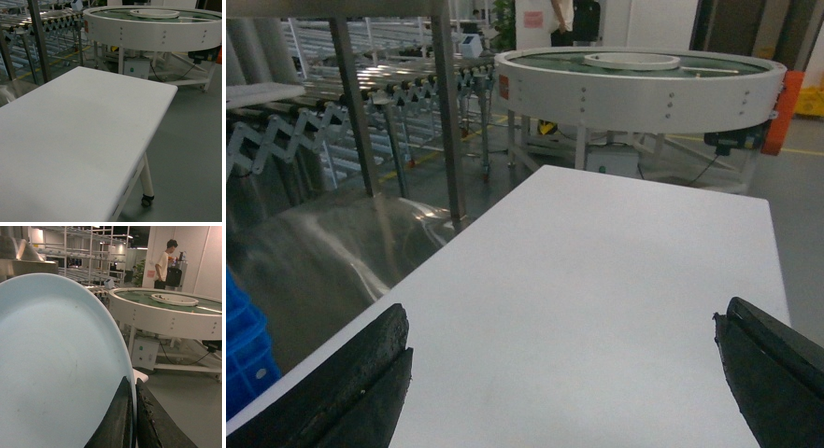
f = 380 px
Q1. Measured only along the gripper's pointing direction, how far away from the fingertips is the blue crate at pixel (244, 346)? No need to be exact. Reply in plain English.
A1. Around 19 centimeters forward.

Q2. Is the blue crate at pixel (244, 346) sitting left or right of the fingertips? Reply in plain English.
A2. It's left for the blue crate at pixel (244, 346).

Q3. How far do you have to raise or lower the gripper, in its own frame, to point straight at the blue crate at pixel (244, 346)? No need to be exact. Reply in plain English.
A3. Approximately 22 centimeters down.

